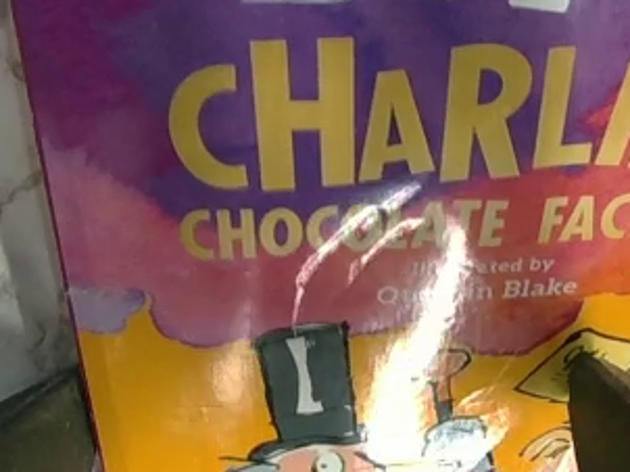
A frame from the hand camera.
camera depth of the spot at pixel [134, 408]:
0.140 meters
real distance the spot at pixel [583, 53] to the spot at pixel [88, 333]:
0.086 meters
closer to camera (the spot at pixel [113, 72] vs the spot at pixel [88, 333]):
the spot at pixel [113, 72]
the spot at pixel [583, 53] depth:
0.115 meters
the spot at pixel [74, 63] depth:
0.107 meters
